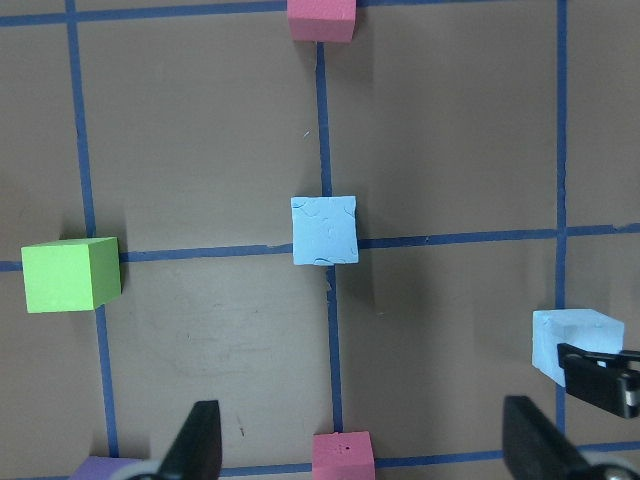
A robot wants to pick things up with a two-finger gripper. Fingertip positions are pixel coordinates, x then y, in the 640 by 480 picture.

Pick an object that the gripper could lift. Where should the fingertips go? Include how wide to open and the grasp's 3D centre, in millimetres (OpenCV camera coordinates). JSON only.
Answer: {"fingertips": [[61, 233], [90, 312]], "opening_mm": 80, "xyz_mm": [-234, 30, 440]}

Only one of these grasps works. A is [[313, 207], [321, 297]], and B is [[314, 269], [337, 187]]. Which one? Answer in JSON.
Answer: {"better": "B", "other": "finger_hits_object"}

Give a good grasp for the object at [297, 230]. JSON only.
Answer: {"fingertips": [[282, 230], [364, 227]]}

